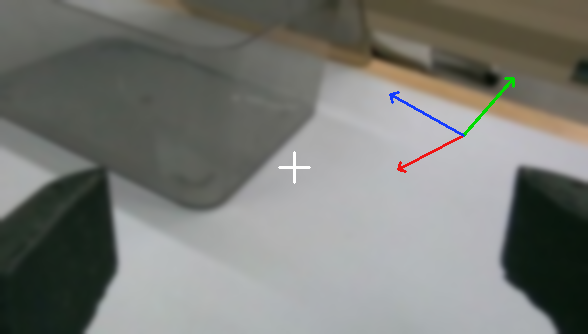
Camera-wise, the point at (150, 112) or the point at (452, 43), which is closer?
the point at (150, 112)
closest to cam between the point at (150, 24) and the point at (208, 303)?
the point at (208, 303)
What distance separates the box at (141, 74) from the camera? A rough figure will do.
approximately 0.22 m
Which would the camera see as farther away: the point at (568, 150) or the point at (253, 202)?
the point at (568, 150)
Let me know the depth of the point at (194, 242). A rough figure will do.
approximately 0.24 m
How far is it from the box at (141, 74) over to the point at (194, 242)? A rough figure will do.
approximately 0.09 m
